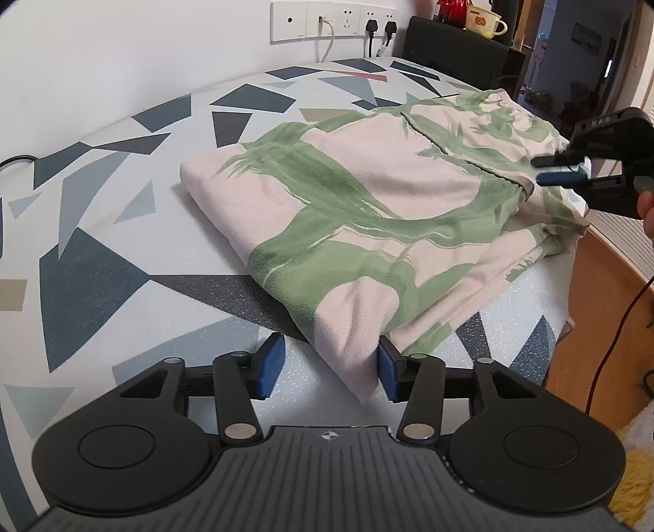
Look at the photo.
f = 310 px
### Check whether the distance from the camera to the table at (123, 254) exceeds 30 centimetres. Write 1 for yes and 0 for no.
0

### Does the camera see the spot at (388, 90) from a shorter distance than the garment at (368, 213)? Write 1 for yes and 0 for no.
0

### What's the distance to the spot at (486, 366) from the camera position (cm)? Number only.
8.8

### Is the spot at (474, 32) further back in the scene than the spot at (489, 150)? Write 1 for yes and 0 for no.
1

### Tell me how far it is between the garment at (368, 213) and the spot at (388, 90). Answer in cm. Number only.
39.5

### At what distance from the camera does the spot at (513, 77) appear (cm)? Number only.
66.1

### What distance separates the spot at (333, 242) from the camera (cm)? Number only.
19.1

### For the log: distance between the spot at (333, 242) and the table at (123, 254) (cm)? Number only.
16.6

